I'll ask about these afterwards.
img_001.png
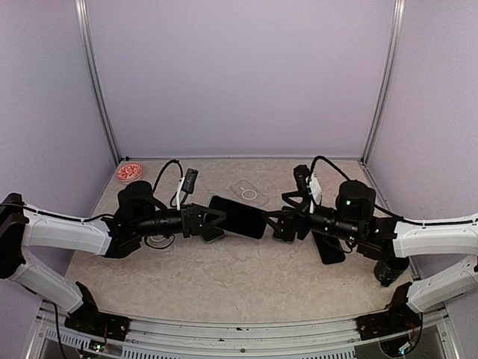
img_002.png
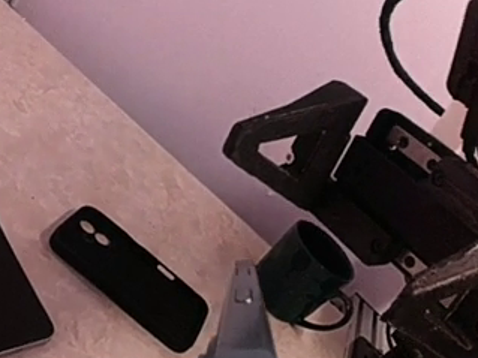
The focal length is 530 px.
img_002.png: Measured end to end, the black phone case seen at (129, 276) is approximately 155 millimeters.
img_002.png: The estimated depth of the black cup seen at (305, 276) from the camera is 549 millimeters.
